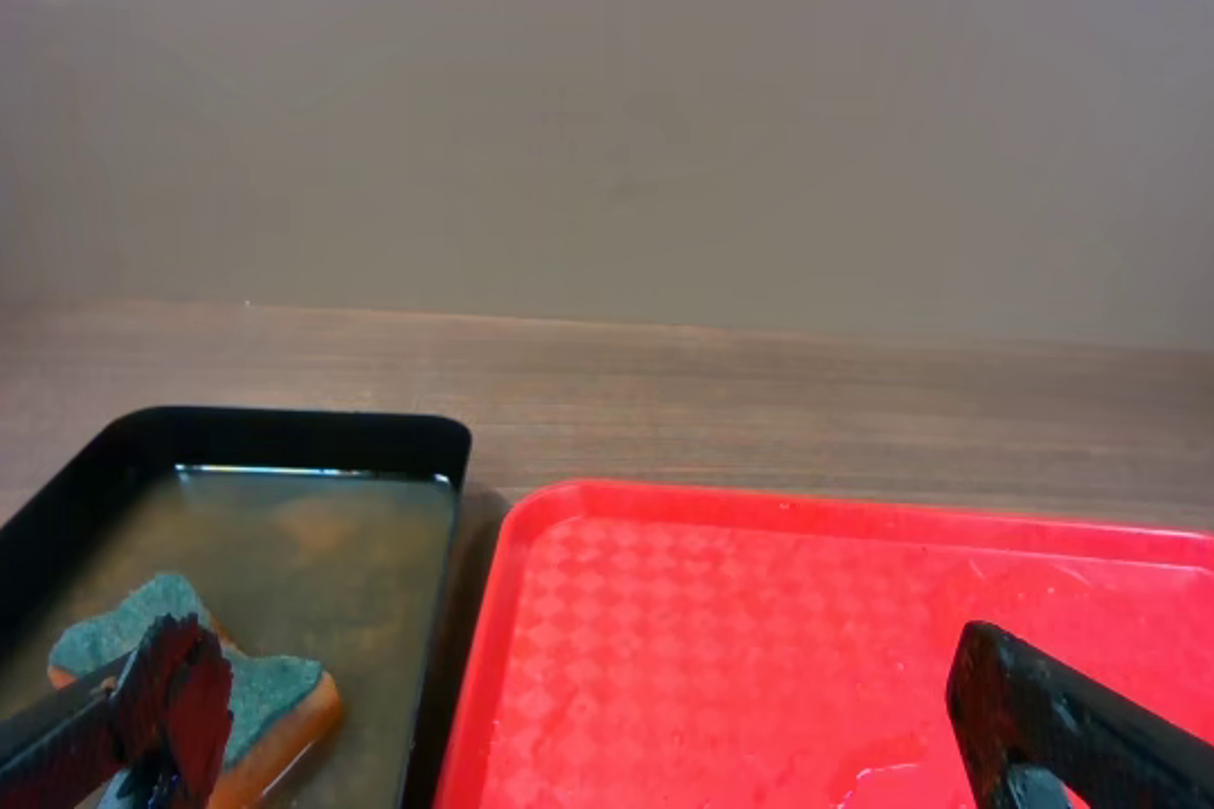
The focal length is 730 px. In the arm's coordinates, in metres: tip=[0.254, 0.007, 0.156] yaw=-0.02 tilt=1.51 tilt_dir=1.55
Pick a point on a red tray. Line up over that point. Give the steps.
Red tray: pixel (718, 628)
Where the gripper would land: below the image
Offset right in the image ≈ 0.069 m
Offset up in the image ≈ 0.164 m
Image right, in the arm's axes = (cos(yaw), sin(yaw)) = (cos(-0.02), sin(-0.02)) = (1.000, -0.020)
Image up, in the arm's axes = (-sin(yaw), cos(yaw)) = (0.020, 1.000)
Move = offset right × image right + offset up × image up = 0.069 × (1.000, -0.020) + 0.164 × (0.020, 1.000) = (0.072, 0.163) m
New position = tip + move = (0.254, 0.007) + (0.072, 0.163) = (0.326, 0.170) m
Length of the move = √(0.072² + 0.163²) = 0.178 m
Lined up to begin with (within 0.02 m)? 0.178 ≥ 0.02, so no
